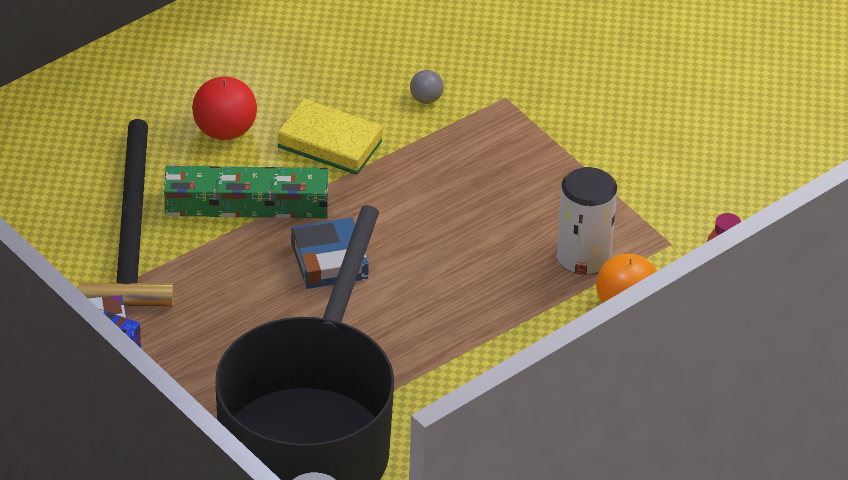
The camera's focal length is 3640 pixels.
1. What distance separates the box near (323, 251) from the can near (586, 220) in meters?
about 0.3m
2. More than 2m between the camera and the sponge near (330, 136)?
yes
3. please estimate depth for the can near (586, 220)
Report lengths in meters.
about 4.3m
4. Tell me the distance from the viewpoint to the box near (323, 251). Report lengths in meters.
about 4.3m
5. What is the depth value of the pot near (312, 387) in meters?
about 4.2m
